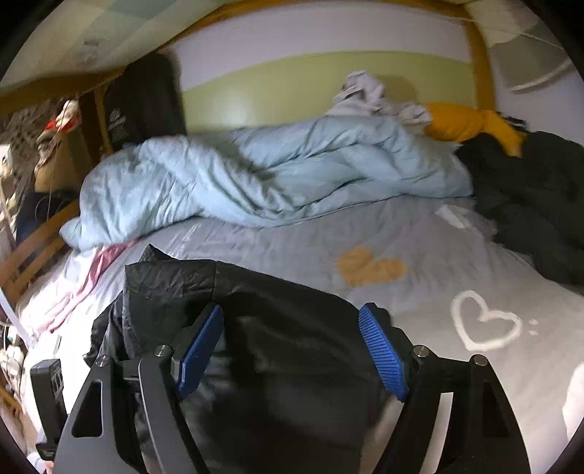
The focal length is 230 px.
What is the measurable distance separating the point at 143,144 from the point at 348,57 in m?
0.900

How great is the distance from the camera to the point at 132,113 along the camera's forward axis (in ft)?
2.523

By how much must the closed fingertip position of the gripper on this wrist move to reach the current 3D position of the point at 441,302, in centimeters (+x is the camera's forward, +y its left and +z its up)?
(16.2, -23.7, -5.4)

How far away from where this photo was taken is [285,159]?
0.619m

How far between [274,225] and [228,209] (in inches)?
5.35

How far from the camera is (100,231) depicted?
56.0cm

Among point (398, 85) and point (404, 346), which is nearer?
point (404, 346)

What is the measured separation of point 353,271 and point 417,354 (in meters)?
0.340

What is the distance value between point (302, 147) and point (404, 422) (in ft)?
2.075

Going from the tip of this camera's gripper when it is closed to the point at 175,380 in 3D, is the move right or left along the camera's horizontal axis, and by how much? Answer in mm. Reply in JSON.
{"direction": "left", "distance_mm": 41}

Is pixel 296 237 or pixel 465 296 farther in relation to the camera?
pixel 296 237

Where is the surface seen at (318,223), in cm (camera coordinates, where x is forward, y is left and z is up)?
(57.0, -6.9, 5.5)

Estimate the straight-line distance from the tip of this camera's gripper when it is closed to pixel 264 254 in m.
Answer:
0.385

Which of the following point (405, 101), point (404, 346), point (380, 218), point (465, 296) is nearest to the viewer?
point (404, 346)

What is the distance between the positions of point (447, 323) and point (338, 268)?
22.5 cm

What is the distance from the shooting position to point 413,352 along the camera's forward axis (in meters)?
0.071

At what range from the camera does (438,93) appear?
0.678 m

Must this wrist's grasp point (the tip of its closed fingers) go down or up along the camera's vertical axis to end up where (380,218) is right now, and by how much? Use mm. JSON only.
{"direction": "up", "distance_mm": 107}

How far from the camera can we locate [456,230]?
432 millimetres

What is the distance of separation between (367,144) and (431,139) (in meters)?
0.330

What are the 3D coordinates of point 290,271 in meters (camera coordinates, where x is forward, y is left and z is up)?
(0.440, 0.001, -0.052)

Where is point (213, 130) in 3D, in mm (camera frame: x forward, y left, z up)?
(901, 359, 532)

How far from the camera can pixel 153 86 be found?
0.705 meters

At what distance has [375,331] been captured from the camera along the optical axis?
0.093 metres

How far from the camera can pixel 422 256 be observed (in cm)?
39.2

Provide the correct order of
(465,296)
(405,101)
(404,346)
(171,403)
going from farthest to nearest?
(405,101) → (465,296) → (404,346) → (171,403)

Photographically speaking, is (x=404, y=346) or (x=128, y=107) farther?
(x=128, y=107)
